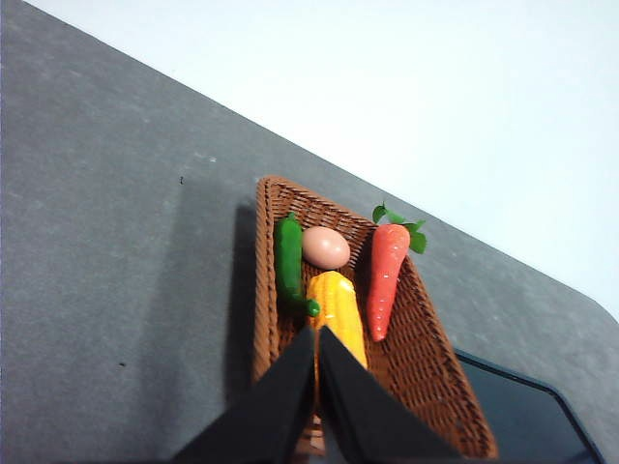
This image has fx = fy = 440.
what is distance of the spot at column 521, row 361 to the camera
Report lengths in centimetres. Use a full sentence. From the lens, the spot at column 521, row 361 is about 62.4 centimeters away.
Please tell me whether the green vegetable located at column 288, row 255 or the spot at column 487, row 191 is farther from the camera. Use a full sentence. For the green vegetable located at column 288, row 255 versus the spot at column 487, row 191, the deeper object is the spot at column 487, row 191.
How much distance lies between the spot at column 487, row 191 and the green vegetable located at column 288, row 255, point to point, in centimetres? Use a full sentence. In the real scene, the spot at column 487, row 191 and the green vegetable located at column 288, row 255 are separated by 63.5 centimeters, point to point.
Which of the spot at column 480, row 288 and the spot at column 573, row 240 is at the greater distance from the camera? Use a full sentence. Looking at the spot at column 480, row 288 and the spot at column 573, row 240, the one further back is the spot at column 573, row 240.
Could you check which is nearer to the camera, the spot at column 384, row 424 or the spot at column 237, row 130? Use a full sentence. The nearer to the camera, of the spot at column 384, row 424 and the spot at column 237, row 130, is the spot at column 384, row 424.
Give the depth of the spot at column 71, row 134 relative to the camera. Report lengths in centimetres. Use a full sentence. The spot at column 71, row 134 is at a depth of 45.0 centimeters.
